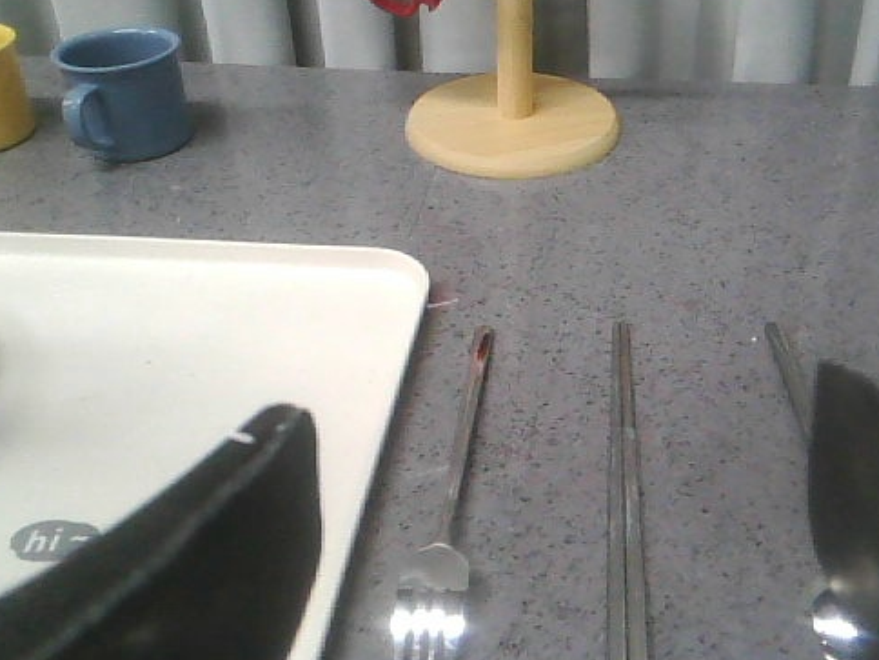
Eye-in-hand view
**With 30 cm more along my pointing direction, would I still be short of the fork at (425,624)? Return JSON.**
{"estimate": false}

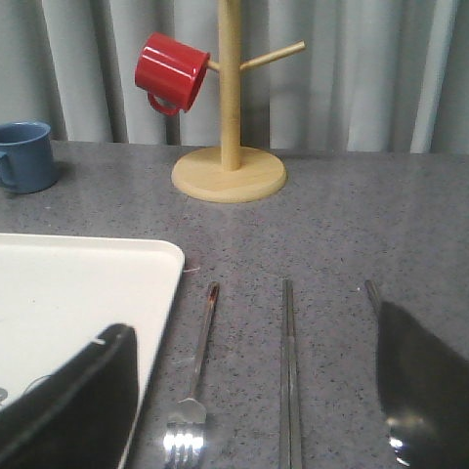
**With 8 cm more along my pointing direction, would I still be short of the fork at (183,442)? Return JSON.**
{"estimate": true}

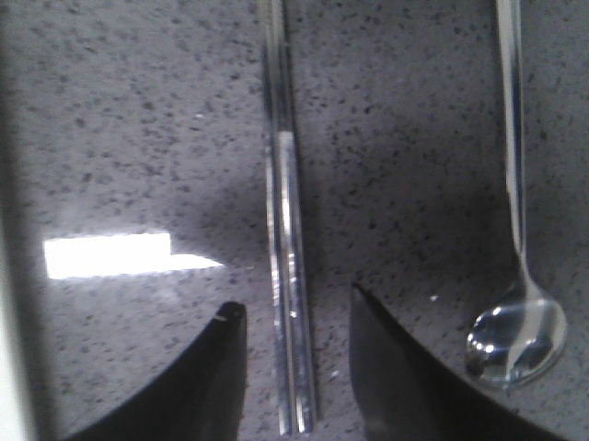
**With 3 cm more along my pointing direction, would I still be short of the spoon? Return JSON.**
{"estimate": true}

